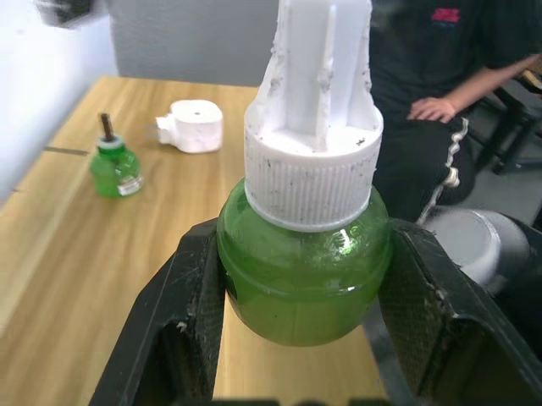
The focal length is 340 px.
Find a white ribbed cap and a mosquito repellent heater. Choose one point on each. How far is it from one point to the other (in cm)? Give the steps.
White ribbed cap: pixel (312, 181), depth ≈ 5.7 cm
Mosquito repellent heater: pixel (193, 126), depth ≈ 38.3 cm
Difference across the image ≈ 12.8 cm
Depth difference = 38.3 - 5.7 = 32.6 cm
Distance = √(difference across the image² + depth difference²) = √(12.8² + 32.6²) = 35.0 cm
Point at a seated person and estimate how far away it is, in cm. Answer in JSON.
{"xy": [440, 85], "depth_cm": 89.4}
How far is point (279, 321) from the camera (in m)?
0.07
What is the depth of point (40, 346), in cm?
22.1
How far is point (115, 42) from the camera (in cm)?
65.1
